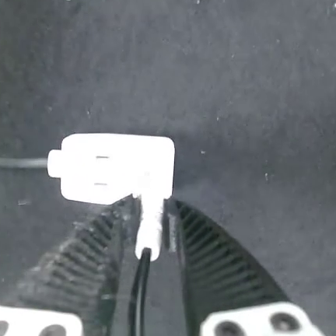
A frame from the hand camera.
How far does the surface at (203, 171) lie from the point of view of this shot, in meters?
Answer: 0.165
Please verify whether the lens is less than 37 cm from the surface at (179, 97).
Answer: yes
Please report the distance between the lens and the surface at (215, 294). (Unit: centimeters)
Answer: 8.6
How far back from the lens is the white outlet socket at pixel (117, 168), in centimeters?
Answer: 15.5
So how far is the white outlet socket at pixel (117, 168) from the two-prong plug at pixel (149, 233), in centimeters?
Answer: 3.9
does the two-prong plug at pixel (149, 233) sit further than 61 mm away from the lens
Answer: yes
